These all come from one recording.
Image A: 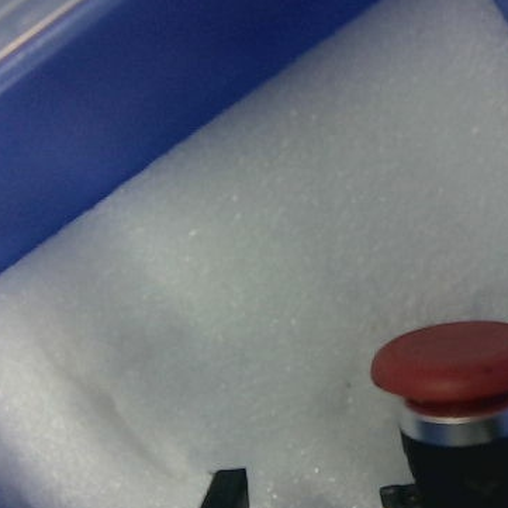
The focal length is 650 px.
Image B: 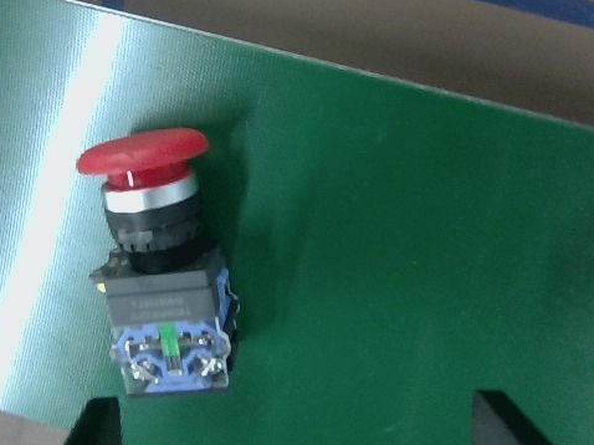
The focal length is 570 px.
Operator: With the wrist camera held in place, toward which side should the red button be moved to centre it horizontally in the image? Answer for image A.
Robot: Left
